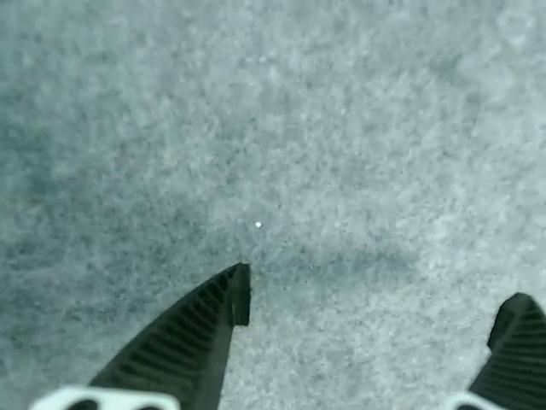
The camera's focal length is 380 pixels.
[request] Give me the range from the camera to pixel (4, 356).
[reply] About 5.4 inches
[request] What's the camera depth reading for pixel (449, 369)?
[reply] About 5.7 inches
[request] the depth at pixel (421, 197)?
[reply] About 5.3 inches
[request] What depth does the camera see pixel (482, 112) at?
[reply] About 5.2 inches
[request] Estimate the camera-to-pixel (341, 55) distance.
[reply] About 5.0 inches
